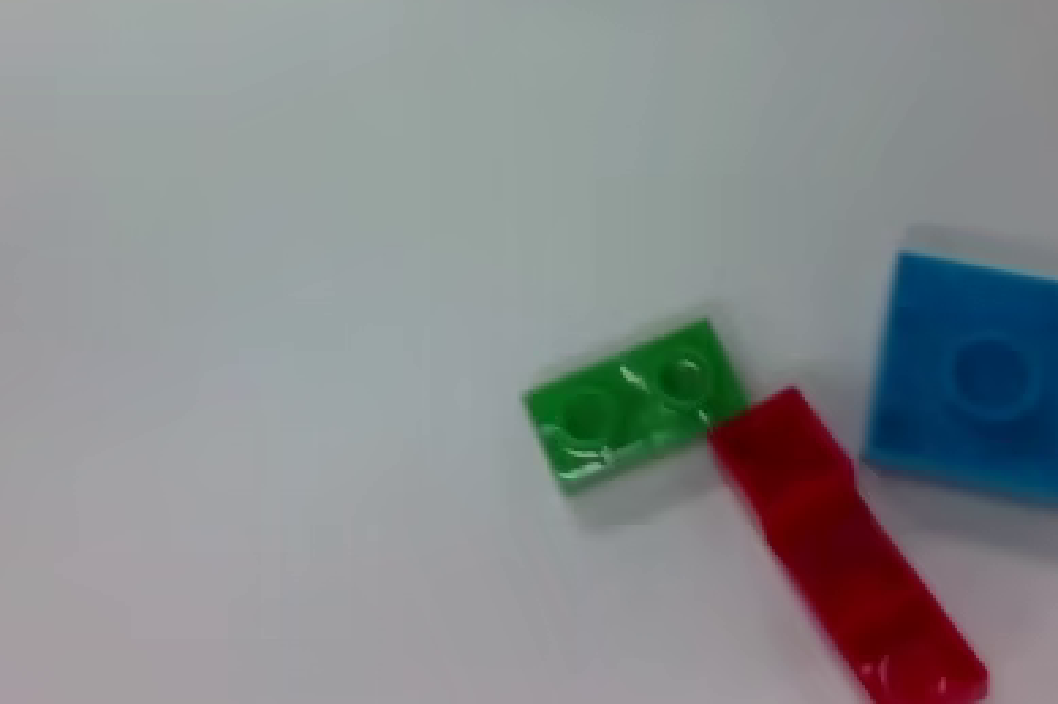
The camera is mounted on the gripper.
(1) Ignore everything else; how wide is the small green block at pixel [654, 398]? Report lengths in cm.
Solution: 1.6 cm
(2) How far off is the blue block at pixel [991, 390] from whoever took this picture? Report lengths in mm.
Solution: 239 mm
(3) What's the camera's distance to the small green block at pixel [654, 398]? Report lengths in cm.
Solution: 24.8 cm
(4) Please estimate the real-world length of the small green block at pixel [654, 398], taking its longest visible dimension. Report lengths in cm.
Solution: 3.1 cm
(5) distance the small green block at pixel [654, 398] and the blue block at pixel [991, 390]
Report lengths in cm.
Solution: 4.8 cm
